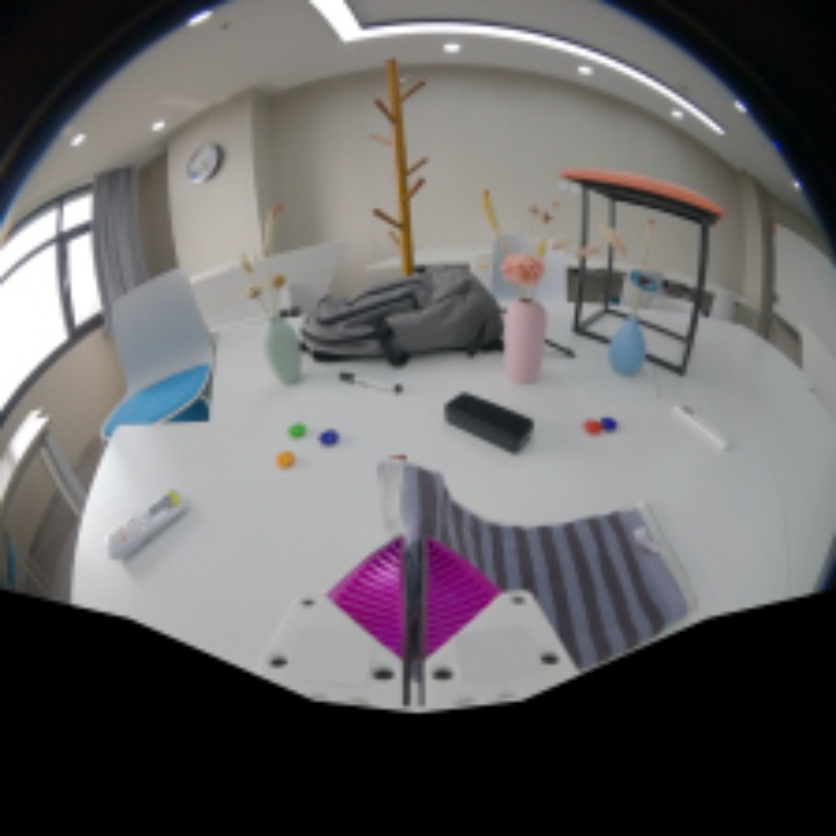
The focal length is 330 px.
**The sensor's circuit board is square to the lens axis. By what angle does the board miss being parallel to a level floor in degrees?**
55

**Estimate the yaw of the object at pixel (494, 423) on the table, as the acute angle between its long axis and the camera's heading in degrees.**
44

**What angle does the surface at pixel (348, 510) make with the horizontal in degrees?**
0

